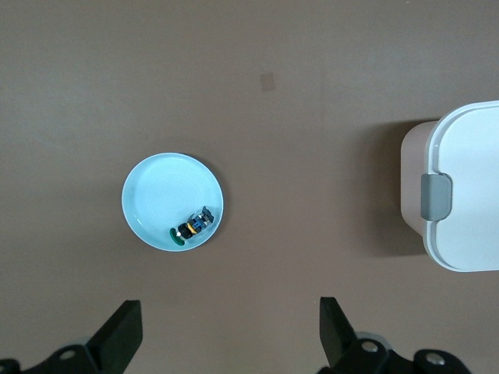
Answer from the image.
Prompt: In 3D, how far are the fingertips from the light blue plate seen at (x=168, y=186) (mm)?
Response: 425 mm

